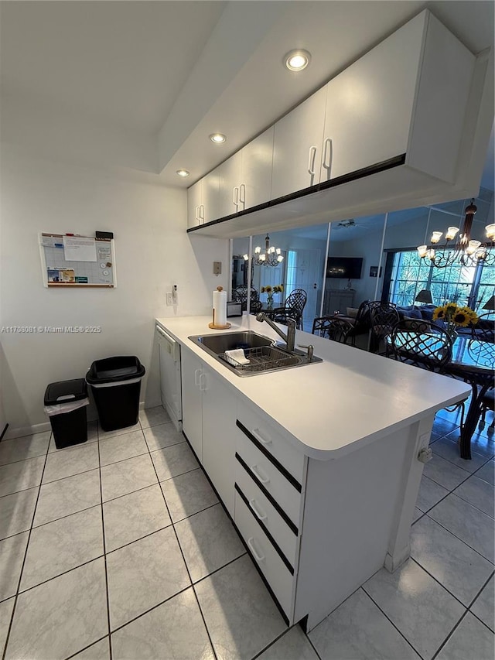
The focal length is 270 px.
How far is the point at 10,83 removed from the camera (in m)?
1.66

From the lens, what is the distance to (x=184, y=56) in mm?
1387

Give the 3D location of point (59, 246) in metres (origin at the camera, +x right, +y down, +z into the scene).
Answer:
(-1.48, -0.66, 2.14)

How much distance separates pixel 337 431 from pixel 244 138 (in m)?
1.66

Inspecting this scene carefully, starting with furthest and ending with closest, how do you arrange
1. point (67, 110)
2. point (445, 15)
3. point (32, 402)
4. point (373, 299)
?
point (373, 299)
point (32, 402)
point (67, 110)
point (445, 15)

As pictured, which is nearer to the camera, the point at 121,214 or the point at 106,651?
the point at 106,651

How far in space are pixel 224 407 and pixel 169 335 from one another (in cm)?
101

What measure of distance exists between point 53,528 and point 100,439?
0.82m

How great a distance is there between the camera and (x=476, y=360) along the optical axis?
222cm

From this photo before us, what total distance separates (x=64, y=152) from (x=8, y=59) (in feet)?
1.91

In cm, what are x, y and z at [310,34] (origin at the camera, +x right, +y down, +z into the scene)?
(21, -99, 91)

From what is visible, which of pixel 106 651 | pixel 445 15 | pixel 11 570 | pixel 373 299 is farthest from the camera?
pixel 373 299

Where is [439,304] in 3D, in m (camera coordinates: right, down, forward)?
(3.82, -0.51, 5.38)

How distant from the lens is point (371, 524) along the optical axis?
1.15 meters

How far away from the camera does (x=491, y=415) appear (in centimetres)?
286

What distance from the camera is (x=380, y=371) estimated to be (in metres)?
1.42

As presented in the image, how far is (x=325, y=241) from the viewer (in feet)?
17.5

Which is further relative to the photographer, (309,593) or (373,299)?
(373,299)

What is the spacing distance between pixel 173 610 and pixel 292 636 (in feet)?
1.62

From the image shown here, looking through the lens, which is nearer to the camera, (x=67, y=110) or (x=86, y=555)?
(x=86, y=555)

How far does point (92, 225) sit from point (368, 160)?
2139mm

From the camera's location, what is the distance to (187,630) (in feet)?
3.51

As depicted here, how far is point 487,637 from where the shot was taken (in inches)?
42.3
